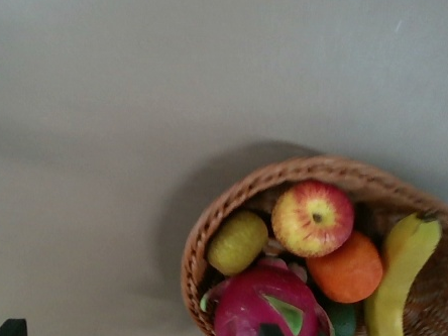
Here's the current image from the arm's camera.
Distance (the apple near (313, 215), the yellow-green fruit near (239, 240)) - 0.070 metres
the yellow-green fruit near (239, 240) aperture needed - 0.045 metres
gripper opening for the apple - 0.073 metres
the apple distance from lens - 0.350 metres
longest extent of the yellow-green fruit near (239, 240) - 0.064 metres
